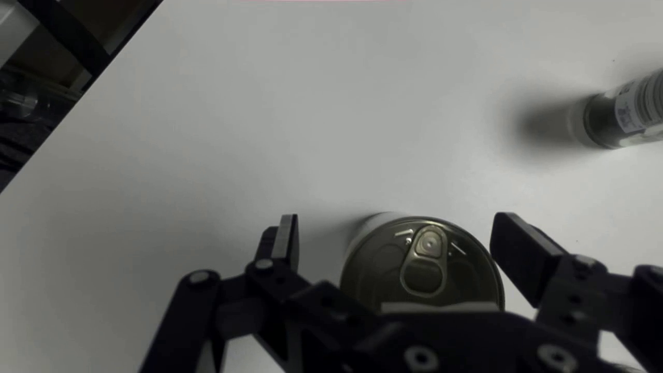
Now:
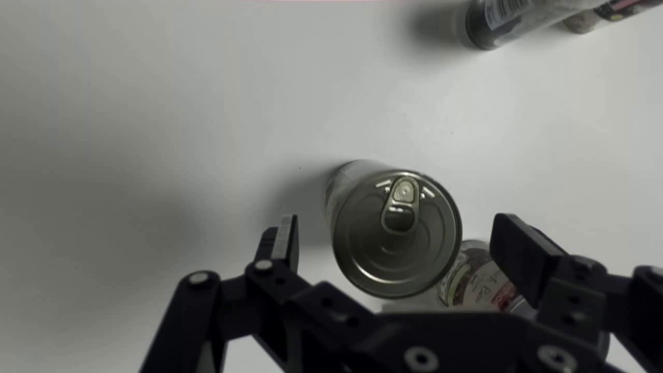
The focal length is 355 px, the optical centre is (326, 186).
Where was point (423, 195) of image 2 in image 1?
moved
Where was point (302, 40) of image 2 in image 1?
[400, 144]
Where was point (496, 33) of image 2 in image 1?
[628, 134]
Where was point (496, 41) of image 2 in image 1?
[623, 141]
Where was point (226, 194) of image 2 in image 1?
hidden
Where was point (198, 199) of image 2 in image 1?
hidden
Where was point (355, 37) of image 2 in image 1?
[457, 138]
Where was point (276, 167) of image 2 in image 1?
hidden
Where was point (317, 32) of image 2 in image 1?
[415, 135]
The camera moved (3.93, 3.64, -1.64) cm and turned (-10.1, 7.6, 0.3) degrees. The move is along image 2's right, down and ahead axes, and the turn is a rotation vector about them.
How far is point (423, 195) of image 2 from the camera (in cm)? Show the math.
Match in image 1: it moved, so can't triangulate
Depth by eye ≈ 15.0 cm
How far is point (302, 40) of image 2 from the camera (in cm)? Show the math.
Match in image 1: (400, 144)
Lens distortion: small
Without the rotation = (400, 144) rotated by (10.1, -7.6, -0.3) degrees = (353, 80)
Parallax in x = 353 - 302 = 51 px
Pixels from centre = 353 - 326 = 27 px
Depth = (focal length × move right - pixels from centre × move ahead) / parallax = (355 × 3.93 - 27 × (-1.64)) / 51 = (1395.15 - (-44.28)) / 51 = 1439.43 / 51 = 28.2 cm
